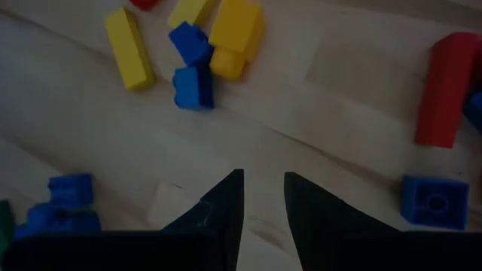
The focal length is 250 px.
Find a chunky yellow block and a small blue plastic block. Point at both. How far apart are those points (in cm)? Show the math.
Chunky yellow block: at (121, 25), depth ~ 22.7 cm
Small blue plastic block: at (188, 38), depth ~ 19.4 cm
Difference across the image ~ 7.4 cm
Depth difference = 22.7 - 19.4 = 3.3 cm
Straight-line distance = sqrt(difference across the image**2 + depth difference**2) = sqrt(7.4**2 + 3.3**2) = 8.1 cm
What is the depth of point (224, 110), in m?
0.221
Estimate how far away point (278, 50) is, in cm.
20.9
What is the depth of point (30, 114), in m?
0.274
